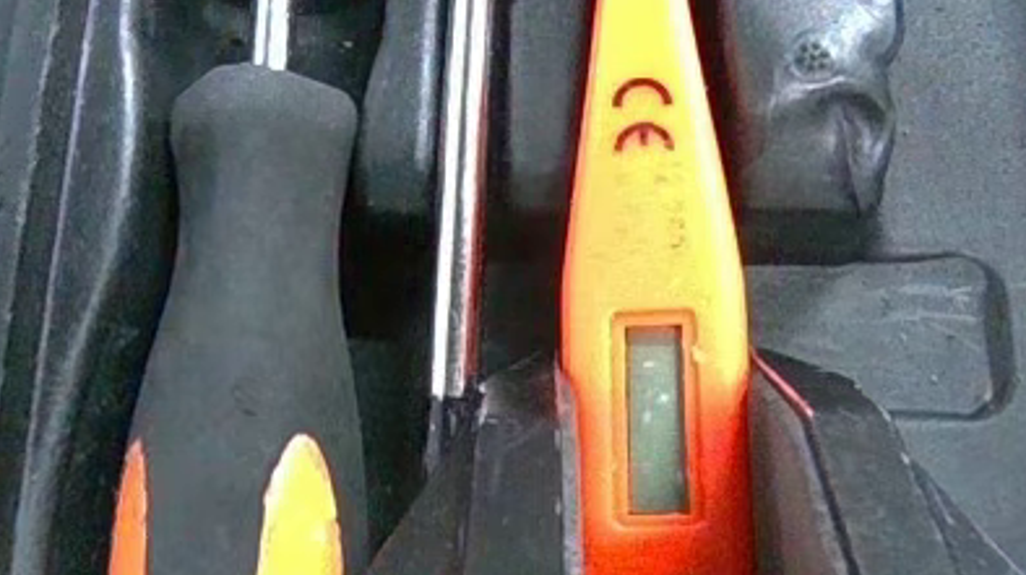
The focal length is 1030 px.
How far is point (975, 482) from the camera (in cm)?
10.7
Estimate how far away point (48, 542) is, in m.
0.087
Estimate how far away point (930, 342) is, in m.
0.110
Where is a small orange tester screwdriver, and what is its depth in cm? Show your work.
Location: (652, 196)
Opposite edges: (561, 335), (746, 328)
Size in the image = sqrt((746 - 561)^2 + (335 - 328)^2) = 185 px
Real size ≈ 1.6 cm
Distance = focal length * real size / size in the image = 1030 * 1.6 / 185 = 8.9 cm
